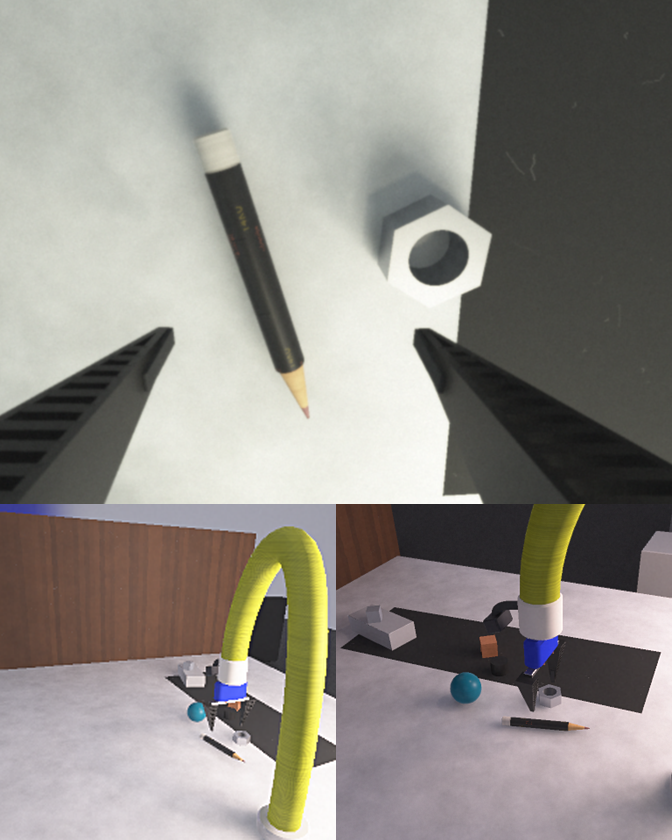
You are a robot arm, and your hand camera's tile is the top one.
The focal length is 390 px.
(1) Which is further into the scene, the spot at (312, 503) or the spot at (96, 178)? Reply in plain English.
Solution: The spot at (312, 503) sits farther back.
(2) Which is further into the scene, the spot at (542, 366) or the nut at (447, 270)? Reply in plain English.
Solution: The spot at (542, 366) sits farther back.
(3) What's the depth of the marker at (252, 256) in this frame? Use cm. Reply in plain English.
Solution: That's 16.0 centimetres.
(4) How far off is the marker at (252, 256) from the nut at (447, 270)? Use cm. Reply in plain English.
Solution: Looks like 8.4 centimetres.
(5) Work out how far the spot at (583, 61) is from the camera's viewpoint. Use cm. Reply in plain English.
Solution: I'd estimate 16.5 centimetres.
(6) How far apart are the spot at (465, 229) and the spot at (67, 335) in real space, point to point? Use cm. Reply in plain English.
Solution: I'd say 19.0 centimetres.
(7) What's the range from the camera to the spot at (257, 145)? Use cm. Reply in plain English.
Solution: It's roughly 16.0 centimetres from the lens.
